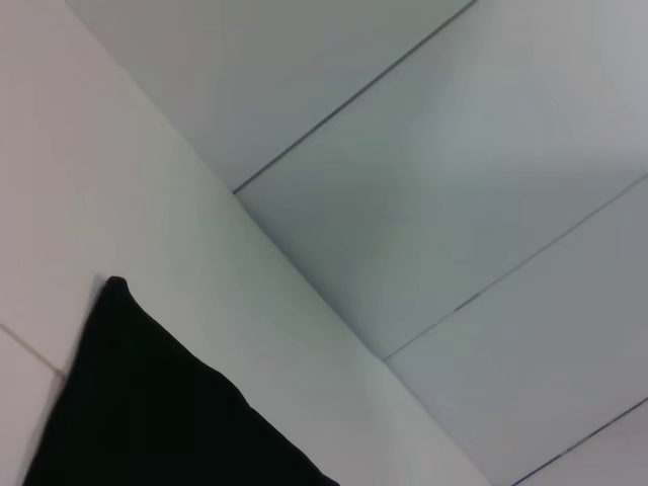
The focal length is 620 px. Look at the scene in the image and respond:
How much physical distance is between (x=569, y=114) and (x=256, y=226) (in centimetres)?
47.4

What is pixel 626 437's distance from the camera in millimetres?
1069

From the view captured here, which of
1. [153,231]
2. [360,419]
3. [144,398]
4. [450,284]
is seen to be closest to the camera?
[144,398]

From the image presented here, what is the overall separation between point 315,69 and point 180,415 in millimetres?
570

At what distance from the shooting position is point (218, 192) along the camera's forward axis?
2.699 feet

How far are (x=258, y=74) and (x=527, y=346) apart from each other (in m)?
0.615

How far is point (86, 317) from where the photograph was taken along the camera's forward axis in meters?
0.357

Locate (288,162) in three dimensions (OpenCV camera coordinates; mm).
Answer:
(-41, -120, 873)

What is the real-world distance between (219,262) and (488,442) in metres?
0.692

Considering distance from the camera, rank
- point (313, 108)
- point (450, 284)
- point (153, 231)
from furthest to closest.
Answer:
point (450, 284)
point (313, 108)
point (153, 231)

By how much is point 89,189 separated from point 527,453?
3.056 ft

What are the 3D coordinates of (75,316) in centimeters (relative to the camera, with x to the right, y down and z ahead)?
(-13.6, 3.9, 34.9)

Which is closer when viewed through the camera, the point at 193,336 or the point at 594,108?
the point at 193,336

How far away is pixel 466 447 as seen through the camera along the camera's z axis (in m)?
1.092

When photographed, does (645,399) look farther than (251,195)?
Yes

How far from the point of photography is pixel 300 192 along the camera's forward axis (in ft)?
2.928

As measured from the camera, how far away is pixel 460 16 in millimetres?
816

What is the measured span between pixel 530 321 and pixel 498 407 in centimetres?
16.8

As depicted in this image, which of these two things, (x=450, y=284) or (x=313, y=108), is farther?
(x=450, y=284)

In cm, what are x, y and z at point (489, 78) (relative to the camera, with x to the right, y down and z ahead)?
(23.7, -23.2, 85.4)

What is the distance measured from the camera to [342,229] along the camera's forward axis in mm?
920

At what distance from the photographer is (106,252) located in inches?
17.01

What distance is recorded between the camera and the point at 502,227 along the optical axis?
3.092 feet
